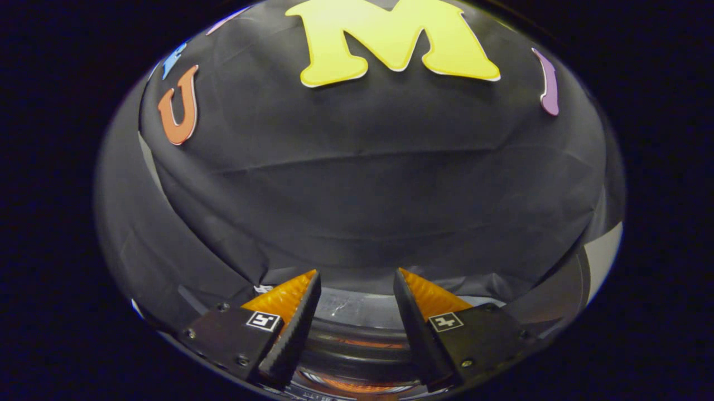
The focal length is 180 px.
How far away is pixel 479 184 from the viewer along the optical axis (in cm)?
34.9

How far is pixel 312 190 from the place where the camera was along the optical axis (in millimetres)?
422

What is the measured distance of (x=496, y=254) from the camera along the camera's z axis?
533mm

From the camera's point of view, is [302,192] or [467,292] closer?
[302,192]

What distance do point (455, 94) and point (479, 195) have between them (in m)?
0.27

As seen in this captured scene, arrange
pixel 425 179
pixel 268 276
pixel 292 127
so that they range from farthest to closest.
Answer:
pixel 268 276, pixel 425 179, pixel 292 127

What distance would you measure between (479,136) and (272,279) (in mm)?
1229

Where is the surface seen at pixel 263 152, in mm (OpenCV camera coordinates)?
(-225, -133, 350)

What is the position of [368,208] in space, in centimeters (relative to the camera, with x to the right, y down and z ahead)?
(1.6, 1.4, 44.3)

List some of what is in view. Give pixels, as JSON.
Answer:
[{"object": "washing machine", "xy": [357, 328]}]

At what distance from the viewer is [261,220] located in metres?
0.57

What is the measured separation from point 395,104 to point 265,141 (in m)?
0.28

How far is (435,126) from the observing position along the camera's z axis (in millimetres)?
273

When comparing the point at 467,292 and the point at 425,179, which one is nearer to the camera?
the point at 425,179

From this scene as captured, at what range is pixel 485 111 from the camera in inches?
9.00

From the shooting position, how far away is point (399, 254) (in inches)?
23.33

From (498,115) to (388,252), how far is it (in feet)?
1.85

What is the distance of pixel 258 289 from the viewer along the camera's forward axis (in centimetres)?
90.0
